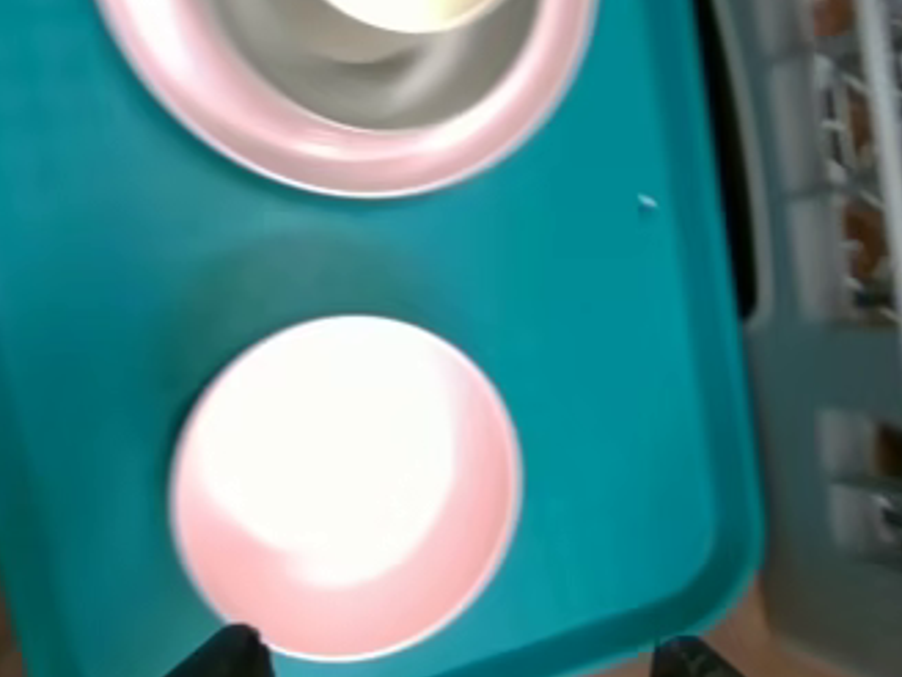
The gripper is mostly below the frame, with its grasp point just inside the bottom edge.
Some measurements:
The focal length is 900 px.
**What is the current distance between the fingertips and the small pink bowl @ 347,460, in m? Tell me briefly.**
roughly 0.258 m

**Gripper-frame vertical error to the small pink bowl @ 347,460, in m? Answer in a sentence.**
Move the gripper 0.118 m down.

